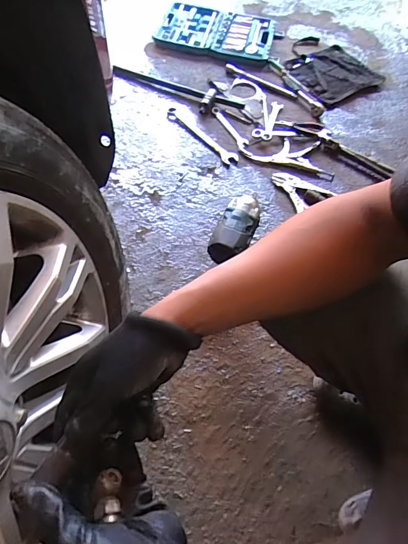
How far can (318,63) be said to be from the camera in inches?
47.39

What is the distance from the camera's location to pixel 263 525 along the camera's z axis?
61.0cm

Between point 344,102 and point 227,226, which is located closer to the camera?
point 227,226

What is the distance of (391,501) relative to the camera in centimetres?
34.2

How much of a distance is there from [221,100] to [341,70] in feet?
1.396

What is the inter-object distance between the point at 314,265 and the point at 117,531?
269mm

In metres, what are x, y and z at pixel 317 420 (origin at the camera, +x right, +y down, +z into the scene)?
(0.202, 0.264, 0.688)

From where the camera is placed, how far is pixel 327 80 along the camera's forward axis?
1.165 meters

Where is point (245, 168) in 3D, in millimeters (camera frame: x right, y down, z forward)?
(110, -271, 992)

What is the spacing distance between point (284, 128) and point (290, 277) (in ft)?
2.667

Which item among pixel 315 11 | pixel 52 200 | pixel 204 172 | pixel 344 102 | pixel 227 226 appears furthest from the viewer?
pixel 315 11

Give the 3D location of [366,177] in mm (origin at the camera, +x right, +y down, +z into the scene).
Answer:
(431, -250, 987)

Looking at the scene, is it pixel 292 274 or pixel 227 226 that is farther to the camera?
pixel 227 226

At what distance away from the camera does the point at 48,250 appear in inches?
14.84

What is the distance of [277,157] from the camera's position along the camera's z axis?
1.000 meters

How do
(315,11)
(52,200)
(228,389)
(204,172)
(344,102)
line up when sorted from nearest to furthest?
(52,200)
(228,389)
(204,172)
(344,102)
(315,11)

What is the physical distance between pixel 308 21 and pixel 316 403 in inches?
52.04

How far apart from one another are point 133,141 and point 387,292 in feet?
2.708

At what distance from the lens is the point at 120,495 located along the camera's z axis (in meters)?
0.354

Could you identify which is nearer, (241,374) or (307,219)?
(307,219)

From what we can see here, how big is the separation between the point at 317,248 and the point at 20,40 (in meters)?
0.314

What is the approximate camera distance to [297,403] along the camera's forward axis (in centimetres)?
70.4

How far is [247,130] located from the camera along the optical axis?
1.057 metres
